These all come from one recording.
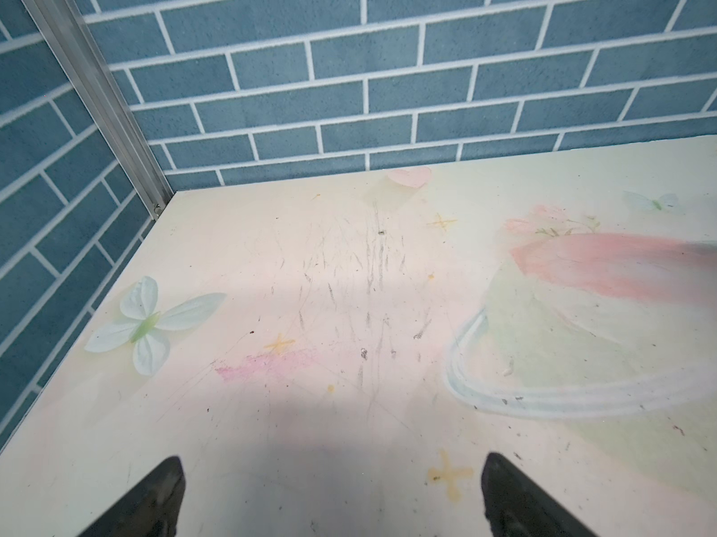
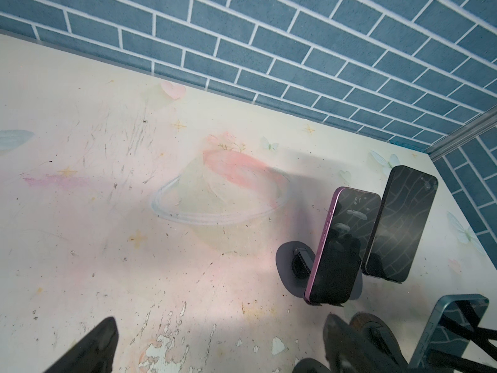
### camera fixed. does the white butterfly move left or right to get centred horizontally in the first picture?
Left

